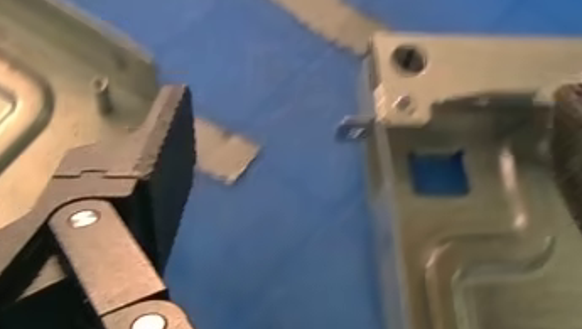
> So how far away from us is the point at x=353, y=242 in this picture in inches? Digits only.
11.8
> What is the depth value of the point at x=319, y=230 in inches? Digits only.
11.9
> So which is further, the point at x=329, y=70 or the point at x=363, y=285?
point at x=329, y=70
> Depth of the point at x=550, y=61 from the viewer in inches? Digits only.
11.4
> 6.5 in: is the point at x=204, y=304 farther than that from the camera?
Yes
